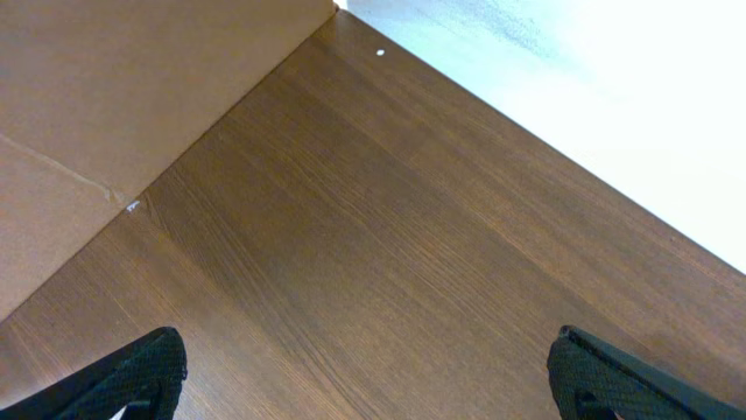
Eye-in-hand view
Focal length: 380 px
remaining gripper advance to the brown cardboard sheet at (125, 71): 34 centimetres
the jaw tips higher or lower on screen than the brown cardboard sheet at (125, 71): lower
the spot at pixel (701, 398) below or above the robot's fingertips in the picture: below
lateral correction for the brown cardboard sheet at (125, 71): left
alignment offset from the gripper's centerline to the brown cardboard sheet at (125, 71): left: 26 centimetres and up: 3 centimetres
